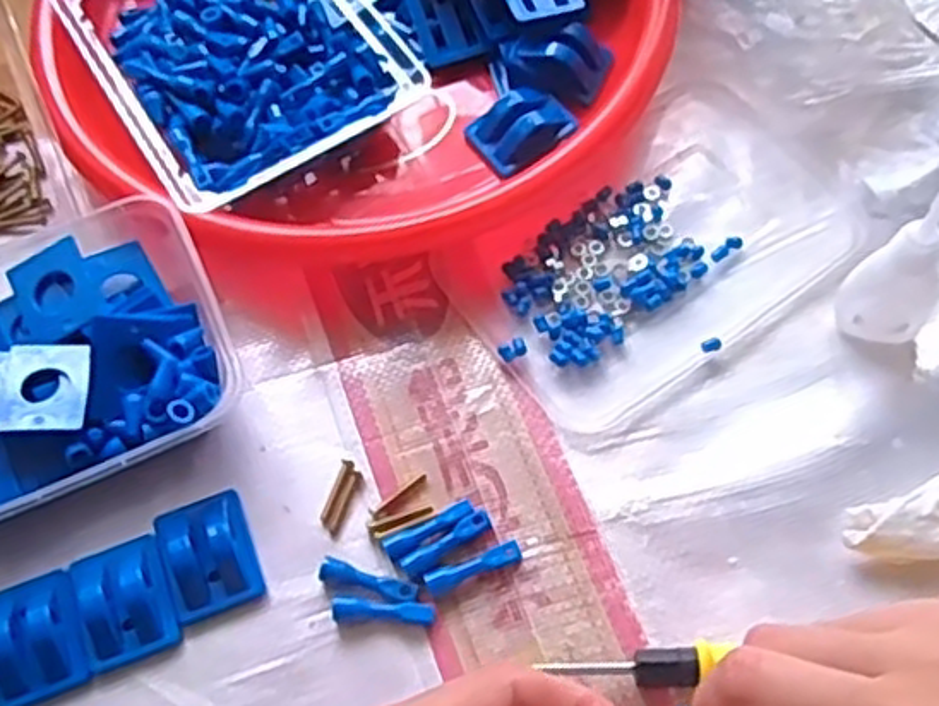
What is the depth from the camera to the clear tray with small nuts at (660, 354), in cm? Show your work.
Edges: (798, 137), (538, 399)
Real size parallel to the image plane ≈ 16.0 cm
Size in the image = √((798 - 538)² + (399 - 137)²) = 369 px
Focal length ≈ 990 px
Depth = focal length × real size / size in the image = 990 × 16.0 / 369 = 42.9 cm
